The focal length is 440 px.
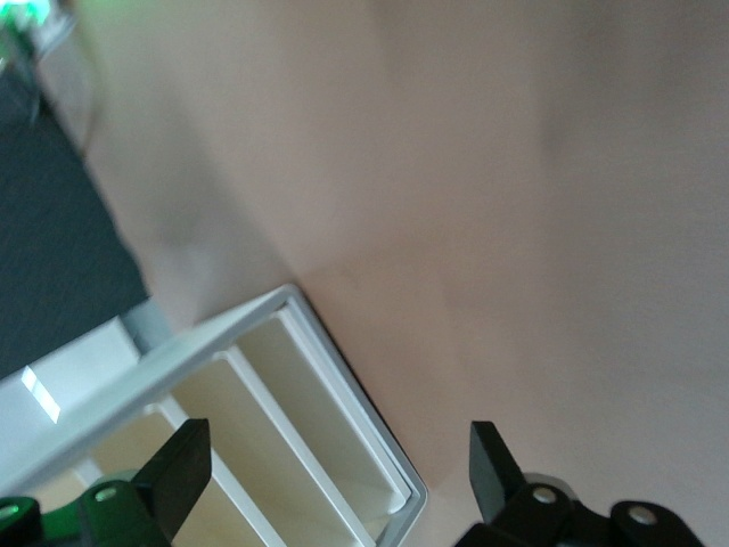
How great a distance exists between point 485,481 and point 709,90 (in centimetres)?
17.4

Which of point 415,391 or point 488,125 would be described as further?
point 415,391

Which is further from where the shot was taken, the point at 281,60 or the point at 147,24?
the point at 147,24

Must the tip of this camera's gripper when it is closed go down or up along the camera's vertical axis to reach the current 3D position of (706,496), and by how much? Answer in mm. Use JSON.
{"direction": "down", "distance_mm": 70}

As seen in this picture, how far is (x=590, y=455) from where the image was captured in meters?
0.310

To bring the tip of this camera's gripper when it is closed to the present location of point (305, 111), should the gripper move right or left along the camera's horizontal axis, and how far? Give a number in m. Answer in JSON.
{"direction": "left", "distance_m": 0.035}

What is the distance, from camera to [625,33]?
0.597ft

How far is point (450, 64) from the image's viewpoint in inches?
9.24

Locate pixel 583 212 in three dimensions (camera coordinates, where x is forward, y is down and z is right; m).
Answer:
(0.230, -0.034, 0.113)

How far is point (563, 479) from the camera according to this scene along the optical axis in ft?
1.115

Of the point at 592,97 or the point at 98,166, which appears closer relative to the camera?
the point at 592,97

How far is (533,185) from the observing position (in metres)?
0.239

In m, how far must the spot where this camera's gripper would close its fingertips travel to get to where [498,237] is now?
0.164

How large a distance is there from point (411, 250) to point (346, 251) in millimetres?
68

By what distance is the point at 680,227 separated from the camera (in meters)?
0.204

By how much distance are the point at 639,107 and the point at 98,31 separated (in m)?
0.497

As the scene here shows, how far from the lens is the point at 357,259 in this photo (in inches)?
14.38

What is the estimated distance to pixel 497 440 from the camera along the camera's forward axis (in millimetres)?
134

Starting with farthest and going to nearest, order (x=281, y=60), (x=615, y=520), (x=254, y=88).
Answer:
(x=254, y=88)
(x=281, y=60)
(x=615, y=520)

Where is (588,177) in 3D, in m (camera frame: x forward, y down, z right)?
(0.219, -0.051, 0.110)

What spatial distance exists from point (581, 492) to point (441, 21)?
34.0 cm

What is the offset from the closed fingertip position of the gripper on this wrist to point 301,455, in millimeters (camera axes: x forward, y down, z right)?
(249, 104, -52)

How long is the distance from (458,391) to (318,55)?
0.902 feet

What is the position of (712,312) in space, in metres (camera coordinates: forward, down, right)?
(0.214, 0.017, 0.169)

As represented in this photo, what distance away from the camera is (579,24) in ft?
0.625

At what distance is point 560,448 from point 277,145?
12.60 inches

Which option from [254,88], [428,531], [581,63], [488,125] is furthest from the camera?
[428,531]
